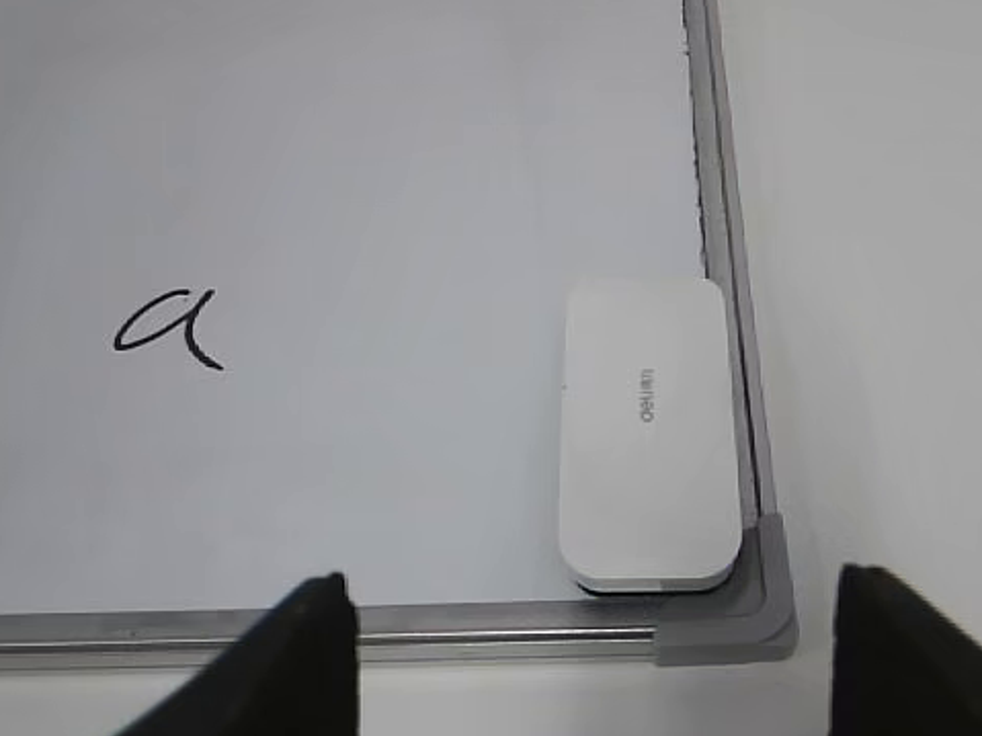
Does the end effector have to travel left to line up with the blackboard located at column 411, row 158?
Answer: Yes
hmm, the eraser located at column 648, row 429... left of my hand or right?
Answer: My answer: right.
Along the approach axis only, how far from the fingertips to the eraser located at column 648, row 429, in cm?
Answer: Approximately 22.1cm.
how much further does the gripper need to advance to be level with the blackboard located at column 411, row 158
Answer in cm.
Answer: 39.7cm along the approach axis.
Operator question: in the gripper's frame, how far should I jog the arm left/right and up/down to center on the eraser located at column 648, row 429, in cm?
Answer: It's 2.5cm to the right and 7.3cm down in the gripper's frame.
